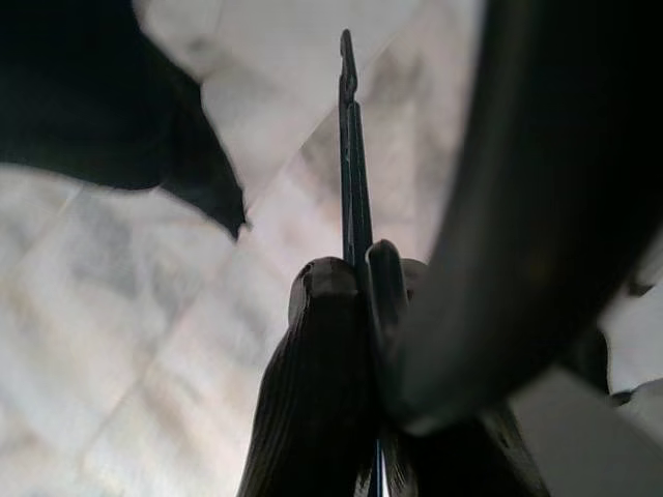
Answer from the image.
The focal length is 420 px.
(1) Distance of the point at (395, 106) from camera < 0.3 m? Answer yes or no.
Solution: no
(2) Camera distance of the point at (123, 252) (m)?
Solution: about 0.695 m
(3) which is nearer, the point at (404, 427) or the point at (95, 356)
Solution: the point at (404, 427)
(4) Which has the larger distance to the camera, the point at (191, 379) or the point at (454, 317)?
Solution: the point at (191, 379)
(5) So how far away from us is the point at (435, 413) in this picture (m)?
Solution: about 0.067 m
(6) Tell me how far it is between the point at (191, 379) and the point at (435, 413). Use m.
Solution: about 0.679 m
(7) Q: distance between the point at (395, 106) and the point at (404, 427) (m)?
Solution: about 0.656 m
